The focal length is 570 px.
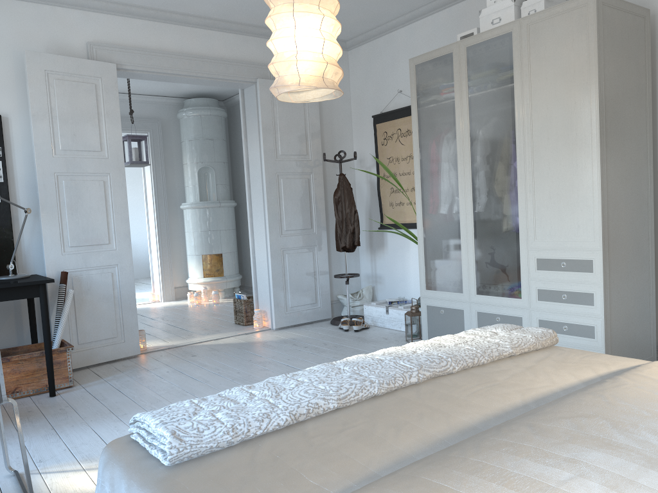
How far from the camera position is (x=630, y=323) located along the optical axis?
11.1ft

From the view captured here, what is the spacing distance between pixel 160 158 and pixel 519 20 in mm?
5565

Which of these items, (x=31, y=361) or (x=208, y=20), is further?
(x=208, y=20)

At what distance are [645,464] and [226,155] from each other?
7.45 m

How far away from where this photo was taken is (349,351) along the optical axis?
14.5 feet

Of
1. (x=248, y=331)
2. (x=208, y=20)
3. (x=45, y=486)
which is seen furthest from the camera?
(x=248, y=331)

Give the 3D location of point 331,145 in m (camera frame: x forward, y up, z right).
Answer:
(5.83, 1.14, 0.03)

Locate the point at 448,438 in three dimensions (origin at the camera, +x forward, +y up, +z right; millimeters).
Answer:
(1254, -400, 262)

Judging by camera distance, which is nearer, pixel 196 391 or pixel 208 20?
pixel 196 391

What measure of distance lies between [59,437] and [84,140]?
7.63 feet

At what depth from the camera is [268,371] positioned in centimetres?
396

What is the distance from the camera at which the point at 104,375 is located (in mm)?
4113

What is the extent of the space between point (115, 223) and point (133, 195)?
296 inches

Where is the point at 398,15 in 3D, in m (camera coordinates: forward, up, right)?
(5.13, 2.18, 0.63)

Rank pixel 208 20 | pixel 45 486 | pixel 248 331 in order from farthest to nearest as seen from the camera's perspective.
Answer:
pixel 248 331, pixel 208 20, pixel 45 486

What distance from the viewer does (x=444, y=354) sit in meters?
1.75

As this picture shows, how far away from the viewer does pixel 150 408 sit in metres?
3.31

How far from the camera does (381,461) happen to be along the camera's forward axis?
1161 millimetres

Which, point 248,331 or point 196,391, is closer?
point 196,391

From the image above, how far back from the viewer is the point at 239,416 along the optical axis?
1340 mm

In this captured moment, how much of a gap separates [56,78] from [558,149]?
3513 millimetres

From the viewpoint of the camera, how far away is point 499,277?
227 inches

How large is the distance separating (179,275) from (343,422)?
702 centimetres
